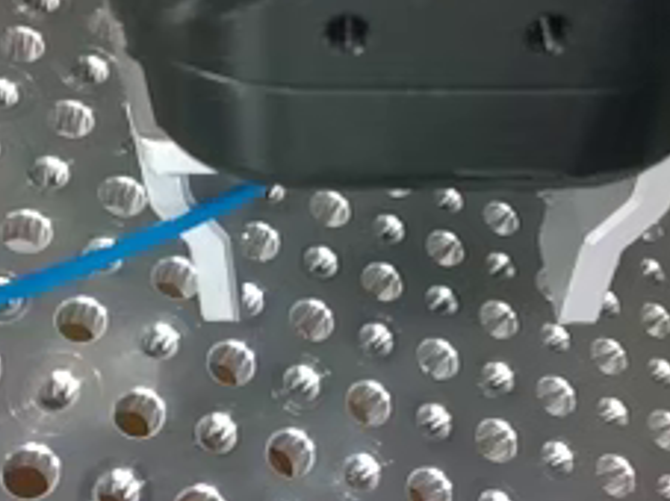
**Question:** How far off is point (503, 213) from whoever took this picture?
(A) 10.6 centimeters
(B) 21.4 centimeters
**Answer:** B

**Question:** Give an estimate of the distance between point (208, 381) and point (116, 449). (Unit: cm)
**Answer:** 2.1 centimeters

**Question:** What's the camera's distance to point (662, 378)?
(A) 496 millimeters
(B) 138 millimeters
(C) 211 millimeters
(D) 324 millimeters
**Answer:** C

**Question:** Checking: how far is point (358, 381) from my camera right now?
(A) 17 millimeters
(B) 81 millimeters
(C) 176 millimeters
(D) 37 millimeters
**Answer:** C

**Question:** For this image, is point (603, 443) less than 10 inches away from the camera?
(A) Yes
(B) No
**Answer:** A

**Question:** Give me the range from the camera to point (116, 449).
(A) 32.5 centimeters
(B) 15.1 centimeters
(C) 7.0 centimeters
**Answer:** B

